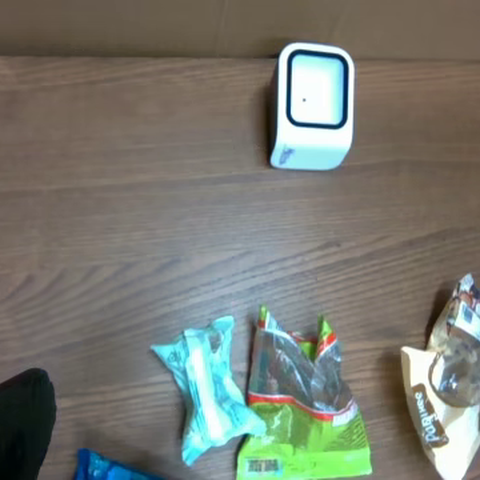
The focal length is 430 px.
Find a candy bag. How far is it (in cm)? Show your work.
Pixel: (196, 358)
Opposite edges: (190, 329), (224, 443)
Size in the image = √((224 - 190)² + (443 - 329)²) = 119 px
Physical size ≈ 11.1 cm
Distance from the camera = focal length × physical size / size in the image = 430 × 11.1 / 119 = 40.1 cm
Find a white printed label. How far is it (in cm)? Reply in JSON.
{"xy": [468, 322], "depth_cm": 50.6}
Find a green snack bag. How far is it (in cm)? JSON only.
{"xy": [311, 446], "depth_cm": 42.8}
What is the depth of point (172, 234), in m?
0.481
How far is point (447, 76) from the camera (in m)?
0.644
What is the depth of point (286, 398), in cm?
42.6
